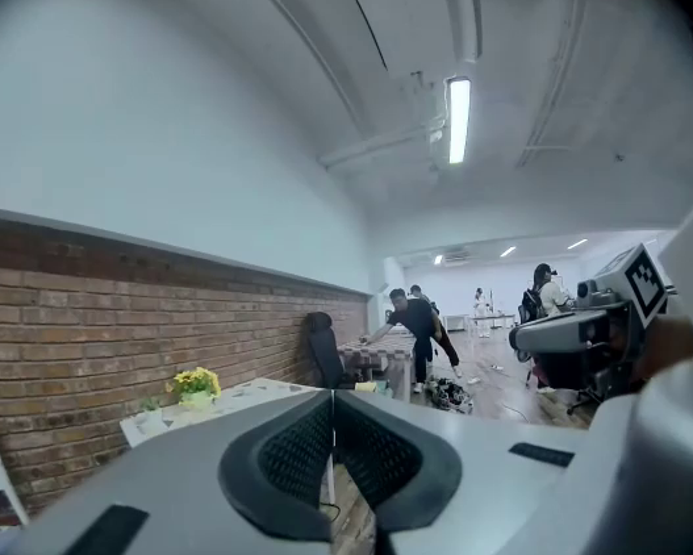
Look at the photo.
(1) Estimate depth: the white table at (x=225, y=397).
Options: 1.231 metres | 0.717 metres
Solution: 0.717 metres
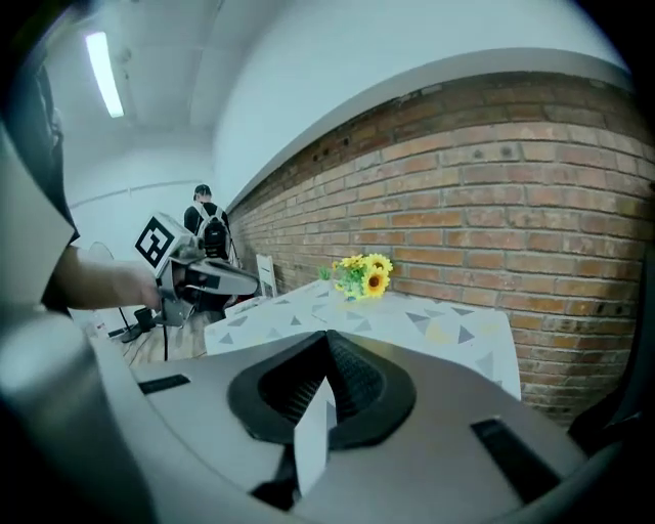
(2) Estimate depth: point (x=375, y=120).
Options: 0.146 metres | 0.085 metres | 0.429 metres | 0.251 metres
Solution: 0.429 metres
